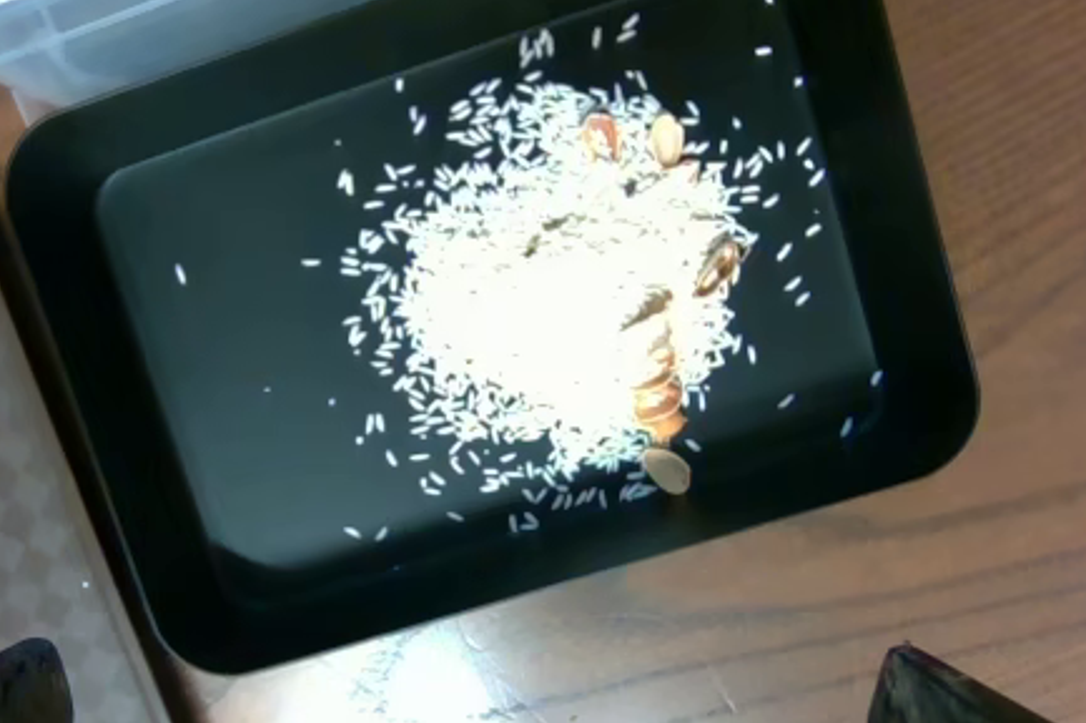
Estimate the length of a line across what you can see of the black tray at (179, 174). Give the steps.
True span ≈ 27.5 cm
Edge pixels: (74, 403), (915, 159)
Span in the image = √((915 − 74)² + (403 − 159)²) = 876 px
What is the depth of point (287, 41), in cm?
25.4
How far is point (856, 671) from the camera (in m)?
0.302
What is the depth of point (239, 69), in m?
0.260
